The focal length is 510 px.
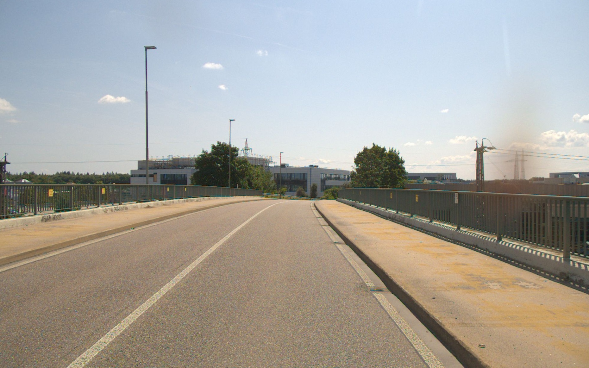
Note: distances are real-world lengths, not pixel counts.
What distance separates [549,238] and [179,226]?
40.2 ft

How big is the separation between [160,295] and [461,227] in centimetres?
834

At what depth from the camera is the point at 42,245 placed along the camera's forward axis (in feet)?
34.5

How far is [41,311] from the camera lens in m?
5.94

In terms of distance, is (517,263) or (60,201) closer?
(517,263)

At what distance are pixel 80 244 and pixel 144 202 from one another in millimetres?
15002

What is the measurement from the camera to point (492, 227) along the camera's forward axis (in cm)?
1067

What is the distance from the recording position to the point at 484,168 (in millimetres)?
45407

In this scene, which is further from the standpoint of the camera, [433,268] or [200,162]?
[200,162]

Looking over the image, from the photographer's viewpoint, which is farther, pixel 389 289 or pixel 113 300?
pixel 389 289

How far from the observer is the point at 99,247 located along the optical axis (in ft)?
37.7

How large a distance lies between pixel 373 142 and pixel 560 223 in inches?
2853

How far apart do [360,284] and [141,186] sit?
20502mm

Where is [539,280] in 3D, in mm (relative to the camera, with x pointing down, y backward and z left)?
(1300, -7195, -3454)

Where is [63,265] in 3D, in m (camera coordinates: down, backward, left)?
(1.36, -8.97, 4.04)

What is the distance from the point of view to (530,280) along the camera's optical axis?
726 centimetres

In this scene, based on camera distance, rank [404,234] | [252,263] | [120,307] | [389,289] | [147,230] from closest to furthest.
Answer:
[120,307]
[389,289]
[252,263]
[404,234]
[147,230]

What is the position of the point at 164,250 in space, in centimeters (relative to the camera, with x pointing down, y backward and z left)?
(138, -1118, 284)

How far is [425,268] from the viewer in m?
8.33

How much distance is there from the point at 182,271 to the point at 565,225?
613 centimetres

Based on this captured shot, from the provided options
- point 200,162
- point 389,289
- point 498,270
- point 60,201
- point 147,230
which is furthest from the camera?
point 200,162

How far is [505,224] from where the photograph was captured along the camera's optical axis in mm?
10164

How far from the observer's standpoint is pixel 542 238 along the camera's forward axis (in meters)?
8.64
